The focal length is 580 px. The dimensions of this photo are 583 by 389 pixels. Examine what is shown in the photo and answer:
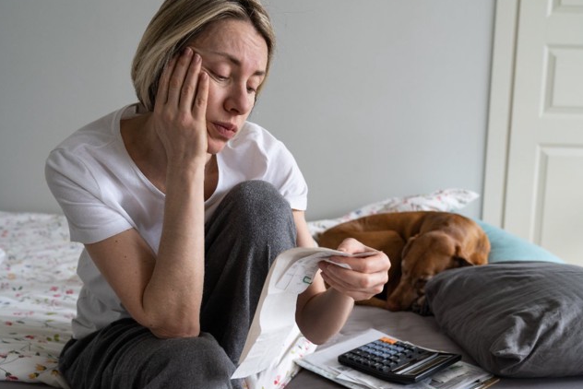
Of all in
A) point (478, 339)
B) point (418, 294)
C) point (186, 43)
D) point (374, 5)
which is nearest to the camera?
point (186, 43)

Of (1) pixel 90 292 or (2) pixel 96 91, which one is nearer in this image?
(1) pixel 90 292

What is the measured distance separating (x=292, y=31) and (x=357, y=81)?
1.22ft

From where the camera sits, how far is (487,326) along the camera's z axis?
1.19 m

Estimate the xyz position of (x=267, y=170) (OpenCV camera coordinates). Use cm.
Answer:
(-5, -5, 117)

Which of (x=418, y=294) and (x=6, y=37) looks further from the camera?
(x=6, y=37)

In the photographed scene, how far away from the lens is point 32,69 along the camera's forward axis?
273cm

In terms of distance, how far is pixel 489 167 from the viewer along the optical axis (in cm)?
266

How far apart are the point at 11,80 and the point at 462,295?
7.63ft

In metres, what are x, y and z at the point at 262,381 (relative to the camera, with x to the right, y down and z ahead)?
(-0.05, 0.33, 1.03)

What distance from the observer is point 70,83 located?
8.96ft

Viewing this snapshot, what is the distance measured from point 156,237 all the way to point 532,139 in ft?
6.72

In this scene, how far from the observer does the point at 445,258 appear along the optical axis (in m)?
1.76

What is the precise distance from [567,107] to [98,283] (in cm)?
228

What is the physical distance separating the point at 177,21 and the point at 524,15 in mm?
2039

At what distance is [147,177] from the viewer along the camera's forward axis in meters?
1.09

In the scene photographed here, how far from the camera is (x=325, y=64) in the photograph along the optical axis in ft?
8.74

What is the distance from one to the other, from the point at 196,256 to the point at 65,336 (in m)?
0.53

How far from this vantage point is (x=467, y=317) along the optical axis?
129 centimetres

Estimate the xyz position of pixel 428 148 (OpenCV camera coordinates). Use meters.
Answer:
(0.64, -0.21, 2.69)

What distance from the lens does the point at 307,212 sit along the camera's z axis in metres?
2.76

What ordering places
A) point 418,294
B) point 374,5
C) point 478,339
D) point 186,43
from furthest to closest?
point 374,5 > point 418,294 > point 478,339 > point 186,43

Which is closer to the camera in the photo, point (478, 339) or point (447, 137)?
point (478, 339)
